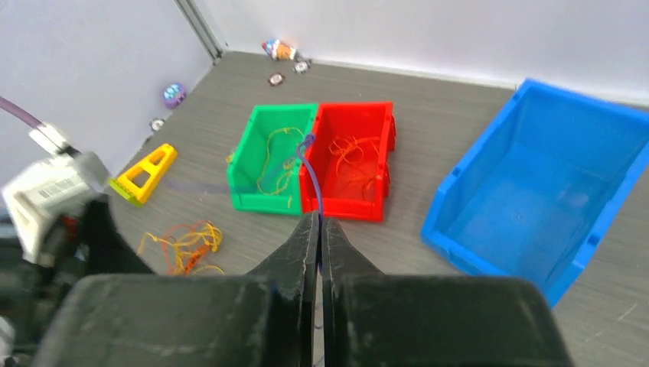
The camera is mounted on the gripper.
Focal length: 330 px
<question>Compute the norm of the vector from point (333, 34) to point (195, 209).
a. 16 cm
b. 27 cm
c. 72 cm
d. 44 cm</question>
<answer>d.</answer>
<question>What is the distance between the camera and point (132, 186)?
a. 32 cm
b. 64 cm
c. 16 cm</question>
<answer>b.</answer>
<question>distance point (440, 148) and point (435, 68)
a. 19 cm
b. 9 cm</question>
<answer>a.</answer>
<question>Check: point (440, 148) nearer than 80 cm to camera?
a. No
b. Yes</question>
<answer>b.</answer>
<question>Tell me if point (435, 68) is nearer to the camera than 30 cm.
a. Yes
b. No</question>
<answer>b.</answer>
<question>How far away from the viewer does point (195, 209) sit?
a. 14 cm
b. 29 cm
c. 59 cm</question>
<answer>c.</answer>
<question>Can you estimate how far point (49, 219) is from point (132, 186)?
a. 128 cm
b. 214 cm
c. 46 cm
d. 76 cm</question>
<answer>c.</answer>
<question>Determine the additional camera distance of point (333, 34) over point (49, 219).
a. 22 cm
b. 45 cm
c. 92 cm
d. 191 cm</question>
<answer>b.</answer>
